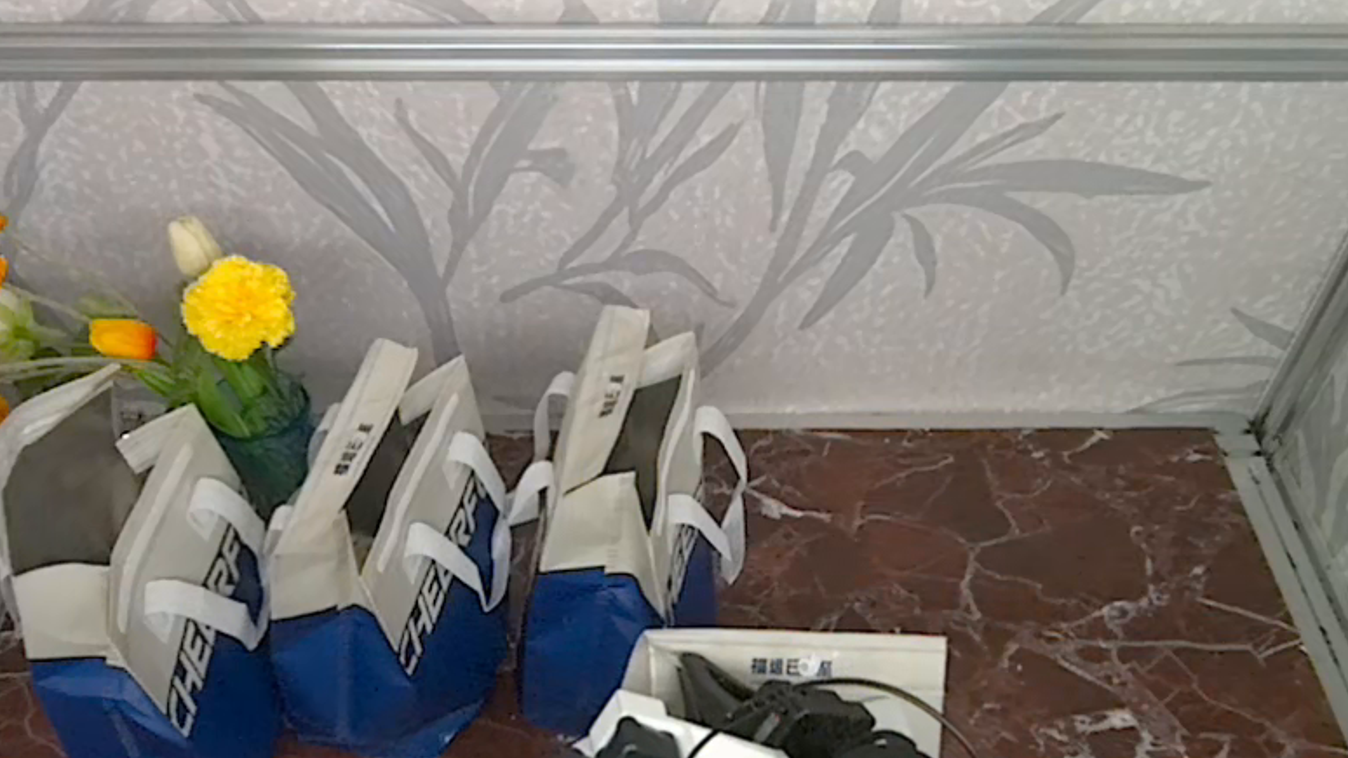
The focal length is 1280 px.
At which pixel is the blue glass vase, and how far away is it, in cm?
(265, 417), 99.6 cm
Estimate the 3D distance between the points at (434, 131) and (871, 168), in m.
0.362
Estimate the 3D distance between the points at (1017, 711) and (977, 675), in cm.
4.5
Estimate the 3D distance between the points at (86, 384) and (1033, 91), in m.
0.748
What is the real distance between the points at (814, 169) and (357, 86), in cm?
37.7
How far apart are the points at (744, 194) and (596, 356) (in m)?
0.274
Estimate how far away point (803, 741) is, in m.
0.637
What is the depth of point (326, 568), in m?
0.839
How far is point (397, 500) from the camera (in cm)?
83.9
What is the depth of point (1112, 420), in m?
1.260
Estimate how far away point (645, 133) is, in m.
1.044
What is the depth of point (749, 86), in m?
1.013
